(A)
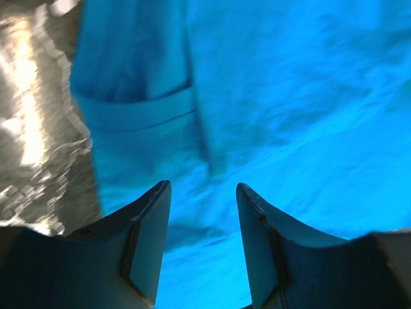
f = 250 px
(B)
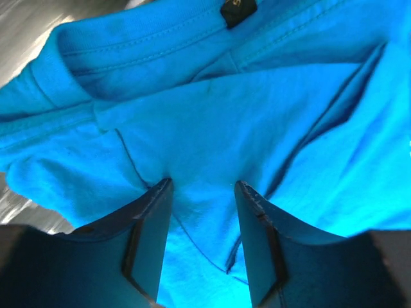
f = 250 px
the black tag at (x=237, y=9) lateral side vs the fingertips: right
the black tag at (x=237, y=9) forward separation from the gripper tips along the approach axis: 4.9cm
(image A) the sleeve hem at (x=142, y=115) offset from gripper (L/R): 3.3cm to the left
